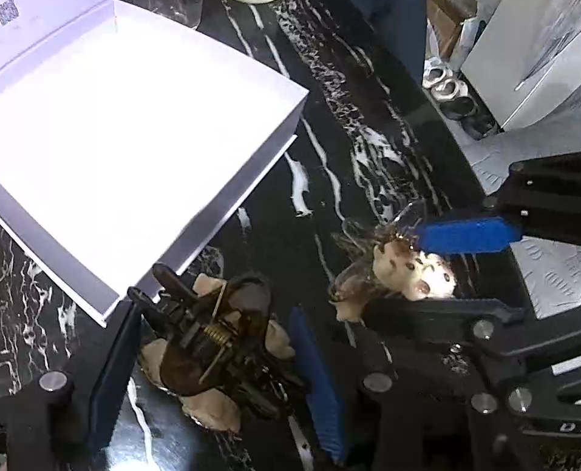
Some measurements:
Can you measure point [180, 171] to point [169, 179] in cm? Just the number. 1.1
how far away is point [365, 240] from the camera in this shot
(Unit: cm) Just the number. 14.7
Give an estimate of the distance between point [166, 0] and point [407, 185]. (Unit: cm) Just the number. 29.2
